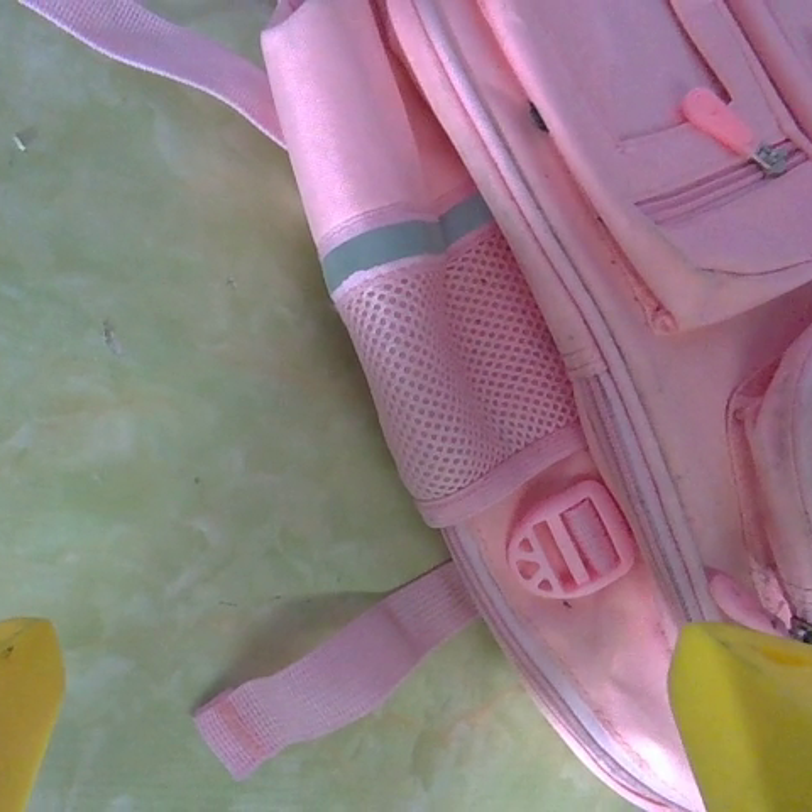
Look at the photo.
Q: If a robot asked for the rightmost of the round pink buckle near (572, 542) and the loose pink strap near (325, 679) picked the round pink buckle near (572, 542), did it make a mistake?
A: no
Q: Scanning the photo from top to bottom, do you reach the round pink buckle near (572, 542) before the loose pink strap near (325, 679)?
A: yes
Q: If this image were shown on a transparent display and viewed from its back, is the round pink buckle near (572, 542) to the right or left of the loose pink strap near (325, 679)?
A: left
